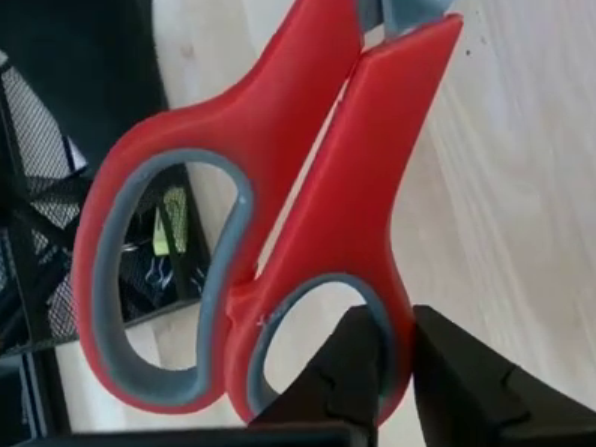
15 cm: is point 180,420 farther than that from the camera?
Yes.
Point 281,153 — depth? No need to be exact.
8 cm.
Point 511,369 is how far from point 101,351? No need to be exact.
7 cm.
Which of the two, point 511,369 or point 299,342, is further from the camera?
Point 299,342.
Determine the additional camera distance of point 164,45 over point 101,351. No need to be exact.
27 cm.
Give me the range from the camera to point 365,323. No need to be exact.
9 cm.
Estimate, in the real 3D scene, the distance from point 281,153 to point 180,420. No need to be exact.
32 cm.
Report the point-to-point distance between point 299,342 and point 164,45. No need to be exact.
23 cm.
